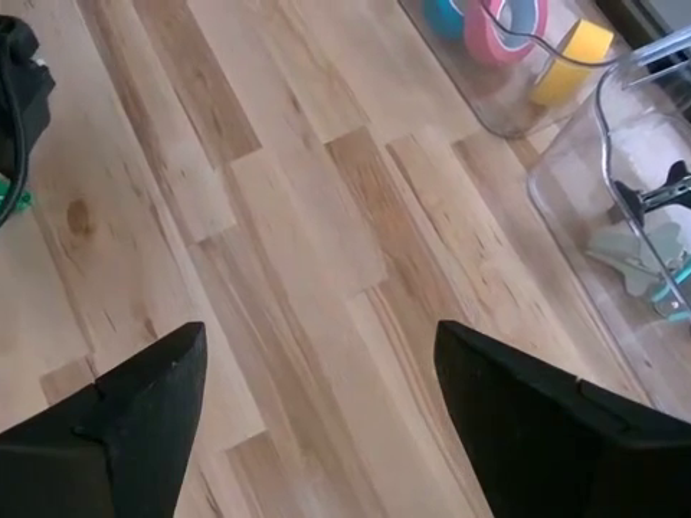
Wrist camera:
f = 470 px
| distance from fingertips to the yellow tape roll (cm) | 34.0 |
